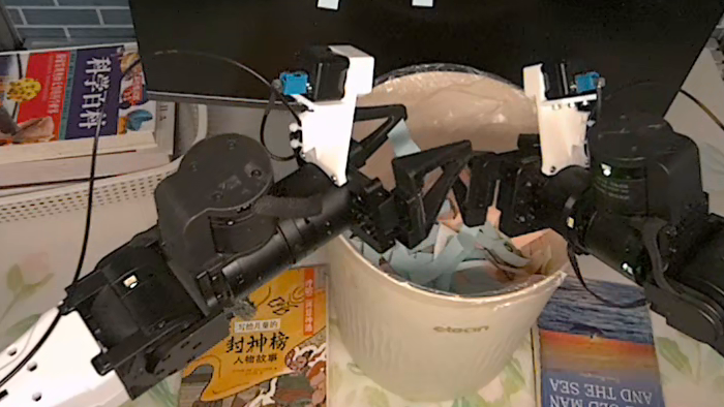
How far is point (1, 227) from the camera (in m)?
0.995
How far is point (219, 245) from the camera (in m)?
0.466
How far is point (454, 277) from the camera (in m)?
0.812
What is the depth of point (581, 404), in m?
0.852
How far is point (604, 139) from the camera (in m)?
0.527
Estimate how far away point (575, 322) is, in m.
0.916
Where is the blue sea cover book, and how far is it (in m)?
(599, 389), 0.864 m
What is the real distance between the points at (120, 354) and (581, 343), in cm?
62.3
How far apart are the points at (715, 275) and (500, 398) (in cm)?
44.7
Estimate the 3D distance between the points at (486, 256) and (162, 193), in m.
0.493
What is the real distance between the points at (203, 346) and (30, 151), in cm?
57.5
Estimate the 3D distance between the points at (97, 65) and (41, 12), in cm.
23.9
